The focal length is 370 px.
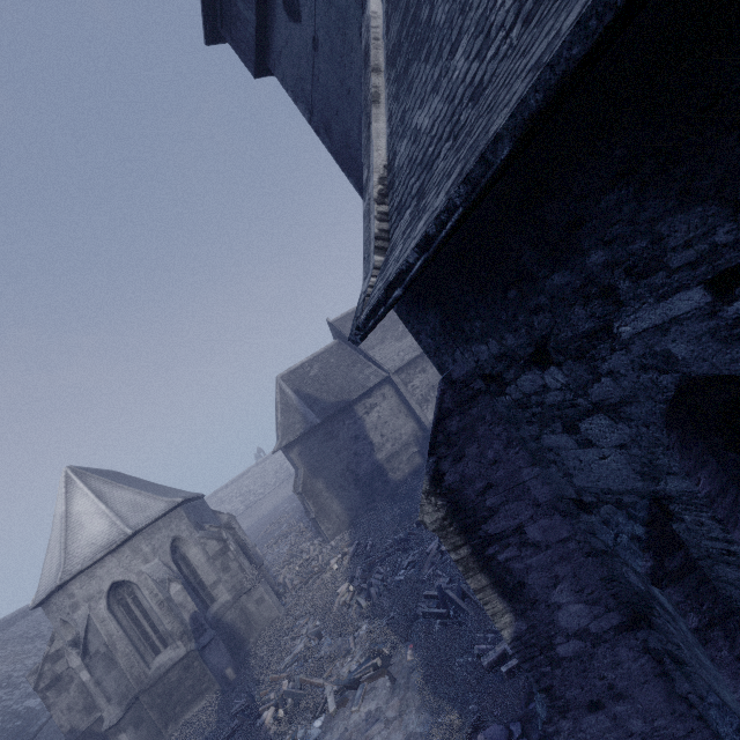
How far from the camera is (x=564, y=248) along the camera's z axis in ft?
8.18

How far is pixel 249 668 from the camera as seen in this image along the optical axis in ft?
49.4

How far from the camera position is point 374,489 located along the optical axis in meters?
24.5

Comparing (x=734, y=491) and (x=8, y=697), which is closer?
(x=734, y=491)

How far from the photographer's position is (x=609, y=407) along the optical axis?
9.40 ft

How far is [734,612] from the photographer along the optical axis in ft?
9.66

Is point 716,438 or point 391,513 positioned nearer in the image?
point 716,438

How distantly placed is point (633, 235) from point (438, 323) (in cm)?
202

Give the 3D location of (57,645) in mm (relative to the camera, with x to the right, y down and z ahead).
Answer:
(-13010, 11471, 15391)

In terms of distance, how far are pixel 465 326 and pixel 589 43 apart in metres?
2.44

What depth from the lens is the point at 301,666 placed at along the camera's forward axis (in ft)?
43.6

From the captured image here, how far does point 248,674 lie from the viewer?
1448 centimetres

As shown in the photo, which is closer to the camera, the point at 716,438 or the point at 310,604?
the point at 716,438

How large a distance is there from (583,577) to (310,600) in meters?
16.7

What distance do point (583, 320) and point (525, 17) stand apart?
187cm

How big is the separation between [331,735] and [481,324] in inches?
458

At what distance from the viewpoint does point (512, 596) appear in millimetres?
4219

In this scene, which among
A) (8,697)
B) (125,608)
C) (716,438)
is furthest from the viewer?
(8,697)

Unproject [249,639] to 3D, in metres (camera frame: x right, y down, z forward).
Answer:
(-5.60, 12.52, 17.16)

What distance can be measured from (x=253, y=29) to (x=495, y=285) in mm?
8322

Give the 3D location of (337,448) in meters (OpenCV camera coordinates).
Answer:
(-2.19, 5.18, 24.58)

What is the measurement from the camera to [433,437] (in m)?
4.21

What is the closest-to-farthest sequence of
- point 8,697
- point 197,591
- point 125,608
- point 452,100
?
point 452,100 → point 125,608 → point 197,591 → point 8,697
